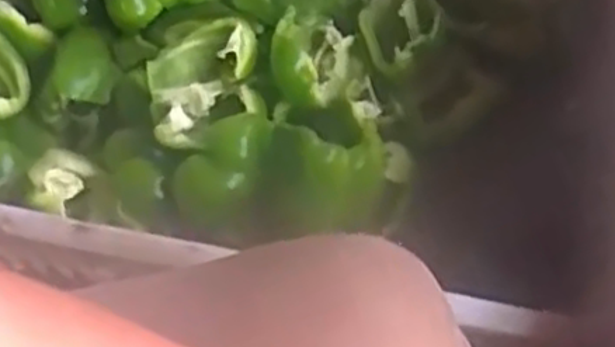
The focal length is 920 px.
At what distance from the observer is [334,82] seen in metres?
0.623

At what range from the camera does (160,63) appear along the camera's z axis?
2.034 ft

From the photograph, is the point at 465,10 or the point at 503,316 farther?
the point at 465,10

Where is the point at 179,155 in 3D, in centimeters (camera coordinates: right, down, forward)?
(-8.3, -1.2, 59.3)

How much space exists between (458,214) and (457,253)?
1.10 inches

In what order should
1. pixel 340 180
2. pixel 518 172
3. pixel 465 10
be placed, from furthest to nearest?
pixel 465 10 → pixel 518 172 → pixel 340 180

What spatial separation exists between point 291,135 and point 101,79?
7.23 inches

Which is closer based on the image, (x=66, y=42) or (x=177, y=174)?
(x=177, y=174)

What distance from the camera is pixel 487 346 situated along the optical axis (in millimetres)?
516

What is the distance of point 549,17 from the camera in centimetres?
65.0

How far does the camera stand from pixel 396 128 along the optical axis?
63.8cm

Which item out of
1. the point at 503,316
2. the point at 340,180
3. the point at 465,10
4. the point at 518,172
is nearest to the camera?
the point at 503,316

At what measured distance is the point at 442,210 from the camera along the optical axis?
641mm

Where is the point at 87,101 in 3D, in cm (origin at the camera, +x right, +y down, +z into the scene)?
(-15.9, -5.2, 66.4)

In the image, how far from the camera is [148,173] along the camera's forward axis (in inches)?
23.55

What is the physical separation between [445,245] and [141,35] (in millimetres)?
268

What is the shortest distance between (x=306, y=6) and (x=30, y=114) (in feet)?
0.706

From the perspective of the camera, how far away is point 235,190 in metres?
0.572

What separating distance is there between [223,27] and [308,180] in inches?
5.22

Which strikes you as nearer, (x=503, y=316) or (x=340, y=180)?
(x=503, y=316)

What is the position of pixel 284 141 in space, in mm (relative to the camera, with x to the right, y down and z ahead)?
(-14, -20, 566)

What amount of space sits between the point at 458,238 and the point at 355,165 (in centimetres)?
11.6

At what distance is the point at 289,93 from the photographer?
61.1cm
